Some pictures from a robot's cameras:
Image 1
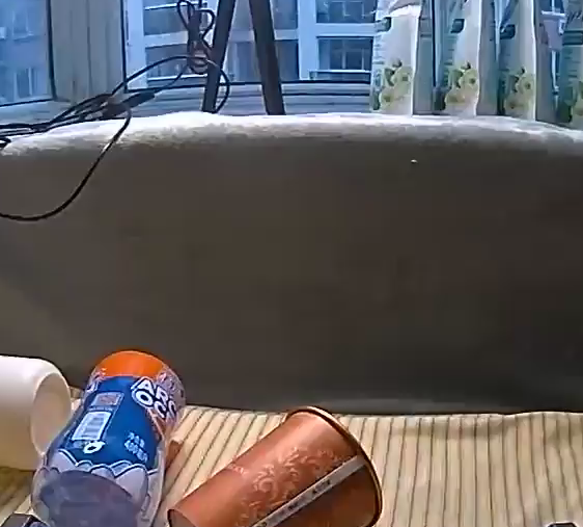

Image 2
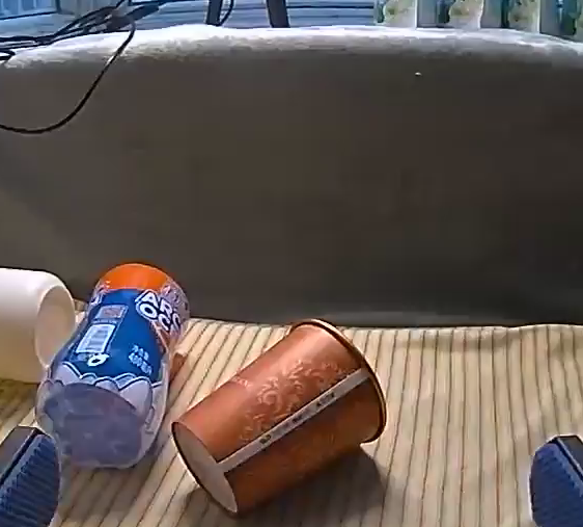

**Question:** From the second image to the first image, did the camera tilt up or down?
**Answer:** up

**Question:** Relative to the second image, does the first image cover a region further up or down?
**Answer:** up

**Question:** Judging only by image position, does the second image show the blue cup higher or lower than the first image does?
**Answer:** higher

